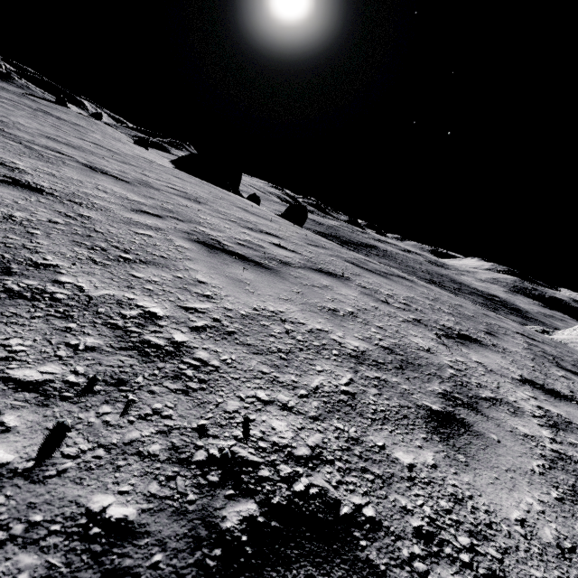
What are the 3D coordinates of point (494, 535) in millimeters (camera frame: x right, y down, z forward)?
(805, 965, 1133)

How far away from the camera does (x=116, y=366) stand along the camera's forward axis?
1240mm

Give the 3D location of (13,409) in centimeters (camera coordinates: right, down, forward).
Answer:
(-88, 38, 92)

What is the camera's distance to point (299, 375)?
1675 mm

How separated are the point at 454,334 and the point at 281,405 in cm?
348

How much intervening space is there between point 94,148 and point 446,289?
56867 millimetres

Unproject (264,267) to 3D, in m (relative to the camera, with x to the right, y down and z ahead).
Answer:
(-0.31, -0.26, 3.55)

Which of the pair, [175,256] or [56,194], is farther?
[56,194]

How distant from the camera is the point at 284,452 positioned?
1.14 meters

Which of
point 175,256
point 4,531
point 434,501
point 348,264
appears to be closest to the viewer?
point 4,531

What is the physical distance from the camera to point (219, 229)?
4699 mm

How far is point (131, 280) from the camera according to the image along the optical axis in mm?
2014

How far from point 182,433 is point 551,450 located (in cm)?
236

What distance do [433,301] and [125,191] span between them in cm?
629

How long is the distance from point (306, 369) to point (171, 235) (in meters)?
2.50

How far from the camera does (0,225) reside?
207 cm

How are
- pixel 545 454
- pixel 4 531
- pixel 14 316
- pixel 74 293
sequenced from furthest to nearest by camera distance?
pixel 545 454
pixel 74 293
pixel 14 316
pixel 4 531

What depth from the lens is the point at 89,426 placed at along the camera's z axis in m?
0.96

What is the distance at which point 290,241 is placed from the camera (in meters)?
6.43

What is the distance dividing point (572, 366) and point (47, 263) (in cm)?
749

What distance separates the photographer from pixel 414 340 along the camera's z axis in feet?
9.96

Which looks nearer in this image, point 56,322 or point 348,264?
point 56,322

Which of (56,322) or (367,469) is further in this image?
(56,322)
